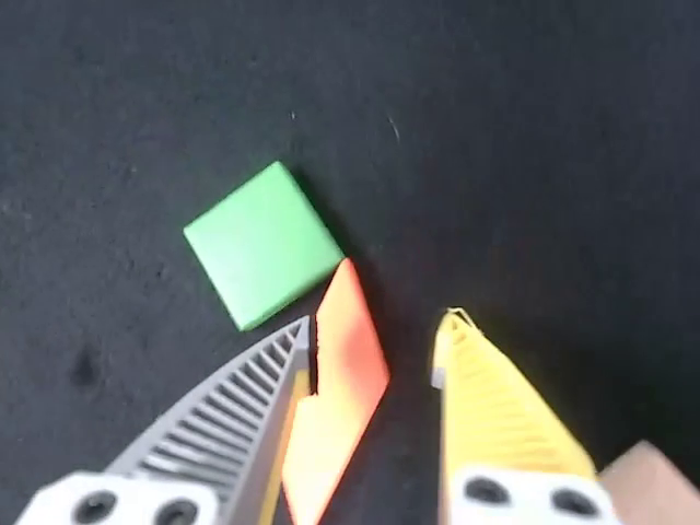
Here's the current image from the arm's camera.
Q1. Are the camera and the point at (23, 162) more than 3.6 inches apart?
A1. Yes.

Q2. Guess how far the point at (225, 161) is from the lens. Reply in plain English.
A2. In camera coordinates, the point at (225, 161) has a depth of 5.6 inches.

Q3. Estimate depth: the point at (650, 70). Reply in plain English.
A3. The point at (650, 70) appears at a camera distance of 5.0 inches.

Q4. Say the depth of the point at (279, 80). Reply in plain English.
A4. The distance between the lens and the point at (279, 80) is 5.5 inches.

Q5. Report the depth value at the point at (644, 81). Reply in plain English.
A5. Judging by eye, the point at (644, 81) is 5.0 inches from the camera.

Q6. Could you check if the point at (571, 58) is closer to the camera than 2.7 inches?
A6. No.

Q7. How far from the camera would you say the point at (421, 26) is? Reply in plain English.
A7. Along the camera's viewing axis, the point at (421, 26) is 5.4 inches out.

